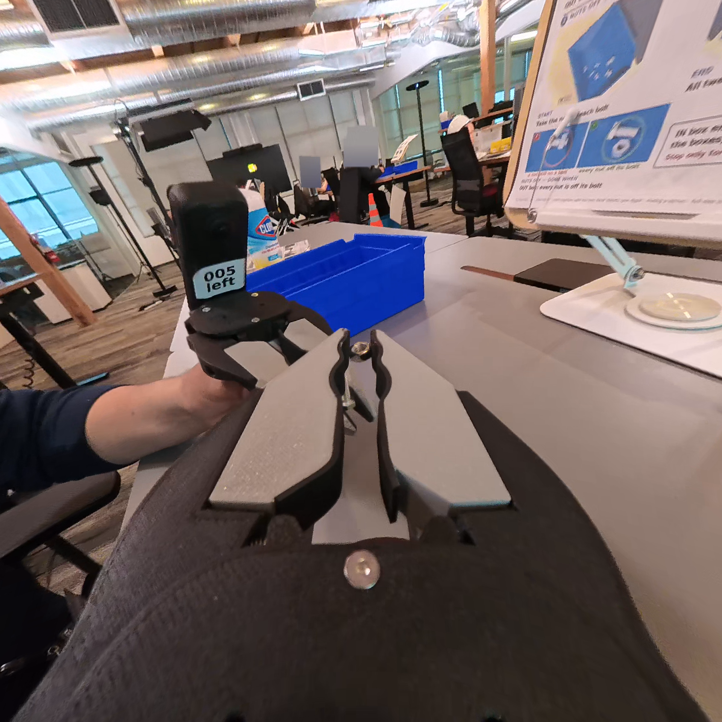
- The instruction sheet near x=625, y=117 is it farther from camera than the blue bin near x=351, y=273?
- No
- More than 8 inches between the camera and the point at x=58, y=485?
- Yes
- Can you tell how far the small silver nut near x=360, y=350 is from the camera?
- About 5.4 inches
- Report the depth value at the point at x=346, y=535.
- About 8.5 inches
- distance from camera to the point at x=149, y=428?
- About 12.2 inches
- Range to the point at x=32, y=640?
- About 10.0 inches
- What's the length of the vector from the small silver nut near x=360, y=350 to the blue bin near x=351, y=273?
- About 11.8 inches
